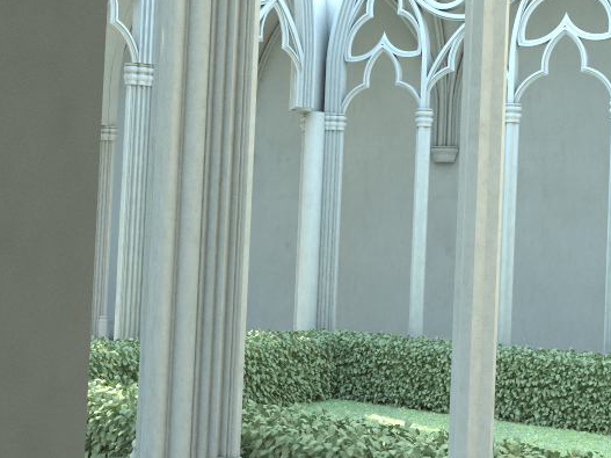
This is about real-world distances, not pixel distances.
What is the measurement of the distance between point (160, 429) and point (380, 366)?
27.4ft

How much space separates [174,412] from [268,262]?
15.4m

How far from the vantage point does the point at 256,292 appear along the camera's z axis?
68.6ft

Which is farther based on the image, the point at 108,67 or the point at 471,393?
the point at 108,67

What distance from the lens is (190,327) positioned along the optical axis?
539cm

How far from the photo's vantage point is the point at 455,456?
467 cm

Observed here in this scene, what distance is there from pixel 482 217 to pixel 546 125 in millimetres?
13624

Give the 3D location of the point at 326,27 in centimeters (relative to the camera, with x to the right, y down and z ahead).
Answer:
(31, -304, 1552)

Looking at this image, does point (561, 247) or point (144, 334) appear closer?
point (144, 334)

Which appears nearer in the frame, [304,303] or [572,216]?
[304,303]

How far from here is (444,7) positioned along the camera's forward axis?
14263mm

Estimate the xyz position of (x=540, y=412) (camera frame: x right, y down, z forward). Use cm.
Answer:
(276, 215, 1221)

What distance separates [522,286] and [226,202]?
13.1m

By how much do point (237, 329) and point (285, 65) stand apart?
1587 centimetres

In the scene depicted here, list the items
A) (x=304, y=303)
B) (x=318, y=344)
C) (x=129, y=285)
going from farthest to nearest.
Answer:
(x=304, y=303), (x=318, y=344), (x=129, y=285)

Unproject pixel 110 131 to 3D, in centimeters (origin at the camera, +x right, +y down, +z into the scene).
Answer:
(-336, -168, 1762)

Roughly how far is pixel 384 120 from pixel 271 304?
4.35 metres

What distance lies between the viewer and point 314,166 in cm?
1499

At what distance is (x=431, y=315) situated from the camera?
18.7 metres

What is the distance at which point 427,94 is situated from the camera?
14.4 m

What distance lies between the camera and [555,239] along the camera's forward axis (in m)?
17.6

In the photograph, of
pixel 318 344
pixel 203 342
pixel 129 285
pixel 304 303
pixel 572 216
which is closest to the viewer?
pixel 203 342

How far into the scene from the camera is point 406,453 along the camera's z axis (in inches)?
208
